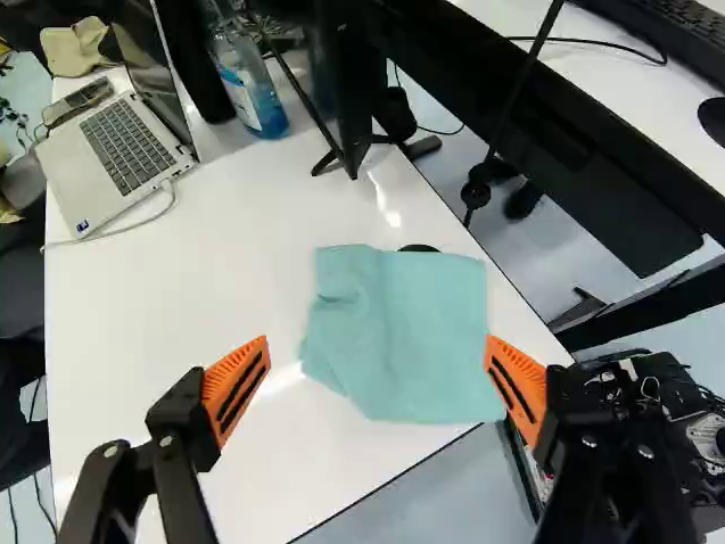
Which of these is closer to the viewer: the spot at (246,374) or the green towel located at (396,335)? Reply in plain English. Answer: The spot at (246,374) and the green towel located at (396,335) differ in depth, and the closer of them is the spot at (246,374).
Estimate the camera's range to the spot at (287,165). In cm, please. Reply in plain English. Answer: The depth of the spot at (287,165) is 48.0cm.
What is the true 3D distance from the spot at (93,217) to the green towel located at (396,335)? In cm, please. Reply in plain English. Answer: In the real scene, the spot at (93,217) and the green towel located at (396,335) are separated by 51.8cm, point to point.
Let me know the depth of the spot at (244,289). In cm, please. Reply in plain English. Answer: From where the picture was taken, the spot at (244,289) is about 38.0cm away.
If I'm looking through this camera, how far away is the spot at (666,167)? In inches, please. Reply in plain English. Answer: The camera sees the spot at (666,167) at a depth of 8.7in.
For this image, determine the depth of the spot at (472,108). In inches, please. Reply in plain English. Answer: In camera coordinates, the spot at (472,108) has a depth of 17.8in.
